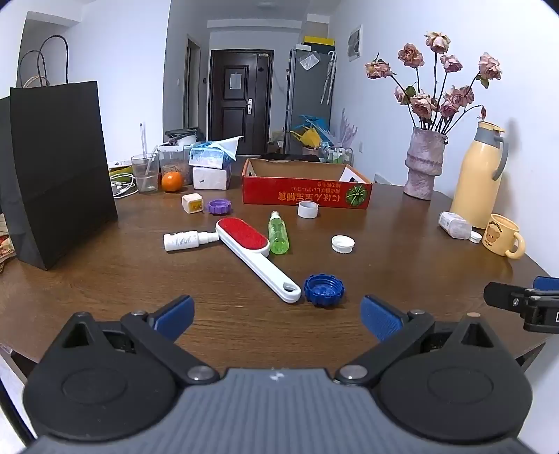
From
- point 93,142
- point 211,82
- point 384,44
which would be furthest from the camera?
point 211,82

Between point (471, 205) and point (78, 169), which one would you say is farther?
point (471, 205)

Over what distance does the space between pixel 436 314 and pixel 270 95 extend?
495.1cm

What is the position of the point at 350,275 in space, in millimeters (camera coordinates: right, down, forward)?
(114, 68, 401)

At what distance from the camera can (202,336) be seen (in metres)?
0.28

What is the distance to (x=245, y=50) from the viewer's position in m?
4.00

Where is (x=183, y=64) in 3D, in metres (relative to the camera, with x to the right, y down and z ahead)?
(-1.302, -2.307, 2.877)

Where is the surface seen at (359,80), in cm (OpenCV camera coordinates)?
(74.7, -141.0, 204.3)

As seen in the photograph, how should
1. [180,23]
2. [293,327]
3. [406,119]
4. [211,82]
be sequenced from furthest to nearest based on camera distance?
[211,82]
[180,23]
[406,119]
[293,327]

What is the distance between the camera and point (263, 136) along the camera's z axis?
4.80 metres

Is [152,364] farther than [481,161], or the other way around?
[481,161]

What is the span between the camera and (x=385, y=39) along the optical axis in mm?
1412

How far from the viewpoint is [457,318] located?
30.6 centimetres

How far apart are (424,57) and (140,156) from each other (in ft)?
4.74

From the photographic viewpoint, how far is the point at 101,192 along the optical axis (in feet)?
1.59

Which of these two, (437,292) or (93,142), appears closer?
(437,292)

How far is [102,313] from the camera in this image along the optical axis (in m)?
0.28

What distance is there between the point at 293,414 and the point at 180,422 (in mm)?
24

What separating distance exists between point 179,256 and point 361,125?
6.906 feet

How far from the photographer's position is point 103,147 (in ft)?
1.54

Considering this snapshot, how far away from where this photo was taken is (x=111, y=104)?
235.9 cm

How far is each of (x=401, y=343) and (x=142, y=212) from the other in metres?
0.62

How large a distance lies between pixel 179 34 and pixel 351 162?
267.8 centimetres
